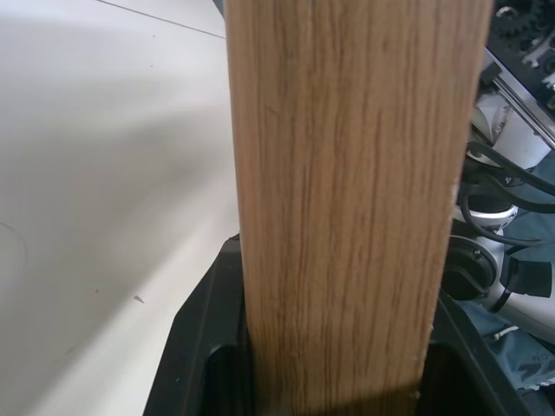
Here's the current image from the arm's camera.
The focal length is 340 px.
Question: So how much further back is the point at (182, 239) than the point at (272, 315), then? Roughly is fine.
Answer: 23cm

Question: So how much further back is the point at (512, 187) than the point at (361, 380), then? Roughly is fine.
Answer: 17cm

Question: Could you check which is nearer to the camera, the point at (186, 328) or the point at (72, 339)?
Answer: The point at (186, 328)

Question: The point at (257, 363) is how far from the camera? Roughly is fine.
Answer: 6cm

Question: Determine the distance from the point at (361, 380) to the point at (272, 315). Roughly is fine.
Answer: 2cm

